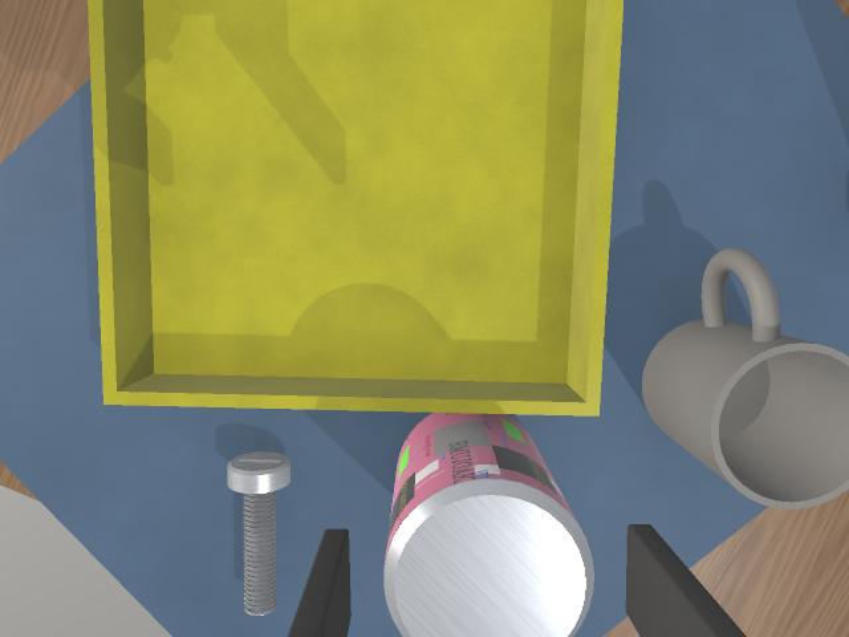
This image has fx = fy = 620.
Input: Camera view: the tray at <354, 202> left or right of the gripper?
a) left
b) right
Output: a) left
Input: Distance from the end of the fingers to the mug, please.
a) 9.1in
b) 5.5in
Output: a) 9.1in
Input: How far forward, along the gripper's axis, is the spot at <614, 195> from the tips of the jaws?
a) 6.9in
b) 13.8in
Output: a) 6.9in
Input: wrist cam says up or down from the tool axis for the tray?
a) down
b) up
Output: b) up
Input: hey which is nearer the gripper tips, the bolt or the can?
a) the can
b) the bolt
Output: a) the can
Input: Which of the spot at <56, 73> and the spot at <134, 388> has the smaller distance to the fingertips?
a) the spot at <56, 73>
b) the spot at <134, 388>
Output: b) the spot at <134, 388>
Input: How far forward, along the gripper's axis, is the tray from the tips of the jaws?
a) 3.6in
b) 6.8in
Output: b) 6.8in
